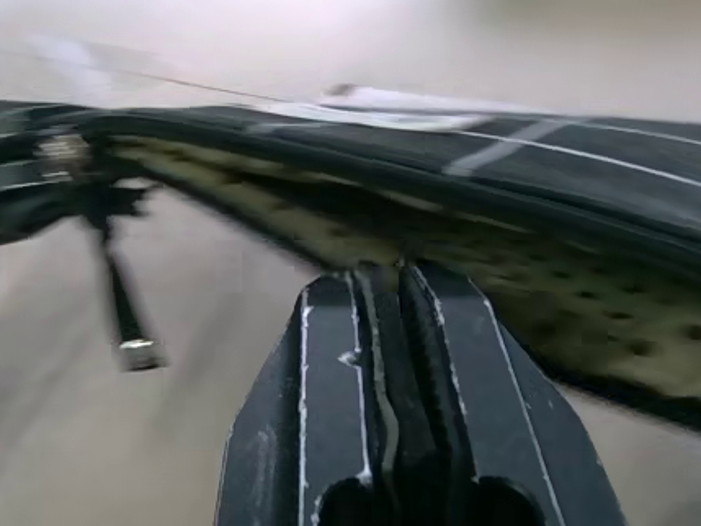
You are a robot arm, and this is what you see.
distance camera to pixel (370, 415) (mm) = 65
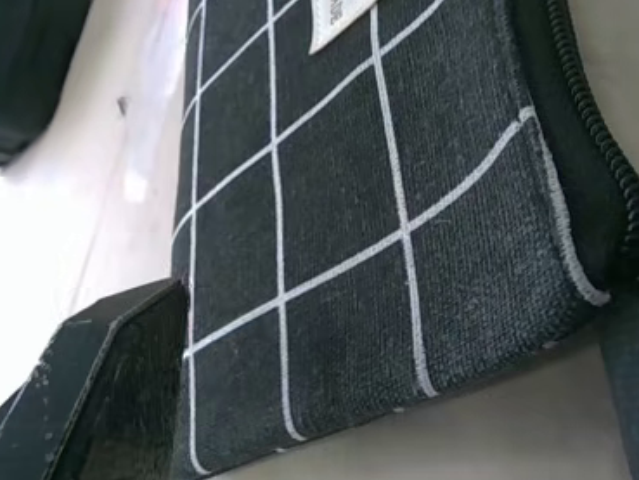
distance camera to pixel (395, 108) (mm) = 130
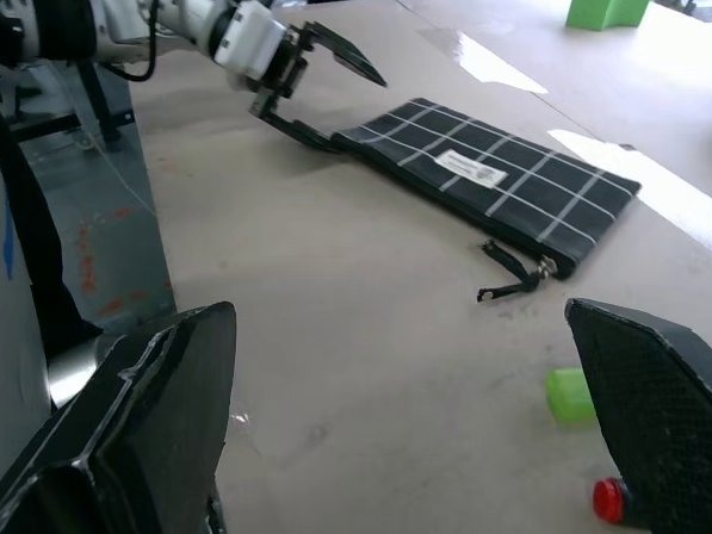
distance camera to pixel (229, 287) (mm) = 305
